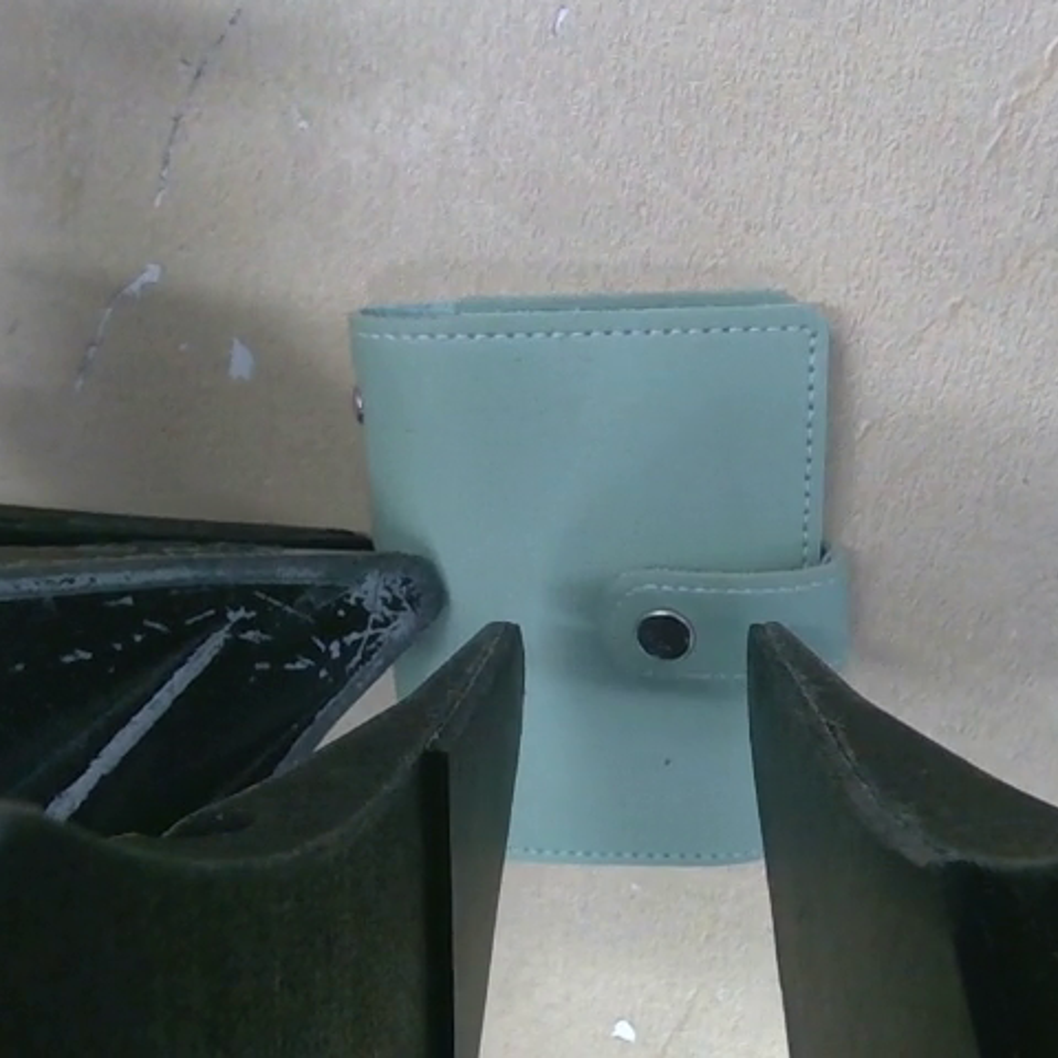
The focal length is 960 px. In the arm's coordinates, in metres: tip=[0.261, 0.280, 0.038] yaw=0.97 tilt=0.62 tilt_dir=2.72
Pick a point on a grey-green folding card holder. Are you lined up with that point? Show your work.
Grey-green folding card holder: pixel (596, 428)
Spot straight below the gripper: (642, 618)
Error right in the image ≈ -0.008 m
Error up in the image ≈ 0.031 m
Image right, in the arm's axes = (cos(yaw), sin(yaw)) = (cos(0.97), sin(0.97)) = (0.565, 0.825)
Image up, in the arm's axes = (-sin(yaw), cos(yaw)) = (-0.825, 0.565)
Move = error right × image right + error up × image up = -0.008 × (0.565, 0.825) + 0.031 × (-0.825, 0.565) = (-0.030, 0.011) m
New position = tip + move = (0.261, 0.280) + (-0.030, 0.011) = (0.231, 0.291) m
Length of the move = √((-0.030)² + 0.011²) = 0.032 m
Lined up (within 0.02 m)? 0.032 ≥ 0.02, so no
